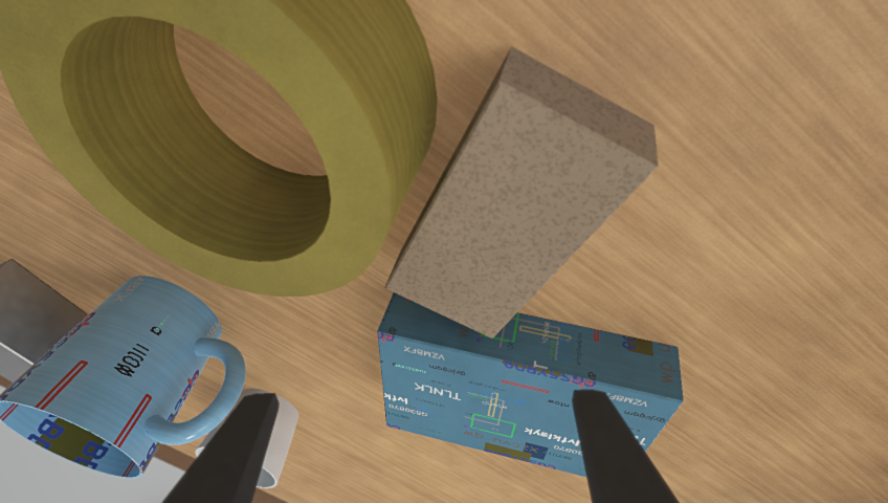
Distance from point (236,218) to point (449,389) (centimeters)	11.8cm
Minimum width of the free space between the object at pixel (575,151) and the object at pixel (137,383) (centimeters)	11.0cm
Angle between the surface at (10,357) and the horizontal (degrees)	1°
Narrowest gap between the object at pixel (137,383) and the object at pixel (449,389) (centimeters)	7.2cm
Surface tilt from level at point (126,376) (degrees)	85°
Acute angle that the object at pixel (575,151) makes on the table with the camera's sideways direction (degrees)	67°
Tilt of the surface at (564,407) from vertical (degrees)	90°
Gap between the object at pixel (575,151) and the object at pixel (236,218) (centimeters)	0.8cm
